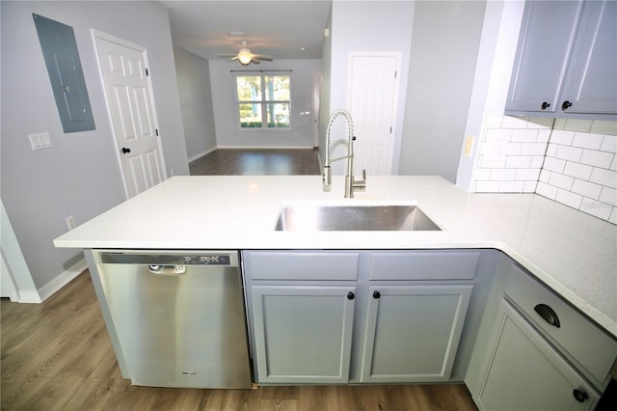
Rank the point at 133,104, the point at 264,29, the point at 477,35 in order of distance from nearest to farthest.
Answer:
the point at 477,35
the point at 133,104
the point at 264,29

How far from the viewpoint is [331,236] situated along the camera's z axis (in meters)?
1.12

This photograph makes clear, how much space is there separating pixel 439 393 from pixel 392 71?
3.71 meters

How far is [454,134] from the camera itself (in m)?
2.63

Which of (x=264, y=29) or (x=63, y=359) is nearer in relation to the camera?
(x=63, y=359)

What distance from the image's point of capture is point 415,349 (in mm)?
1295

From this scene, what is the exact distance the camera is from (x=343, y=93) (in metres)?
3.94

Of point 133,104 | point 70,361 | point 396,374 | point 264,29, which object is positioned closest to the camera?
point 396,374

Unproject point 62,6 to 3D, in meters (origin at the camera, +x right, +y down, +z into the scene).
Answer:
(-1.99, -1.61, 2.25)

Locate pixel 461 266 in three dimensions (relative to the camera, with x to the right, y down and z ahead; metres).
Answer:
(0.62, 0.25, 1.13)

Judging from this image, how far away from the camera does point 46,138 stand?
2123 millimetres

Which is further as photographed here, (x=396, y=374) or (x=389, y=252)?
(x=396, y=374)

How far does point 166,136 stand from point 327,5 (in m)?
2.89

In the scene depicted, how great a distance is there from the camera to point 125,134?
3078 millimetres

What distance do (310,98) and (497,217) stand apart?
8.06 meters

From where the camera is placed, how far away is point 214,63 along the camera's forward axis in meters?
8.26

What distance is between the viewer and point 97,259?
113cm

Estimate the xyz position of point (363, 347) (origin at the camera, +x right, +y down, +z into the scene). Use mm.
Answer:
(257, 659, 1291)

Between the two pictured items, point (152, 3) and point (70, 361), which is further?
point (152, 3)

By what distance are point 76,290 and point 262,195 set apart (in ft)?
6.16

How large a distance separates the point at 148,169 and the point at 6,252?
1.78 m

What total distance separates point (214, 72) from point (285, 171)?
461cm

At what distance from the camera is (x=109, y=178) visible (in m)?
2.85
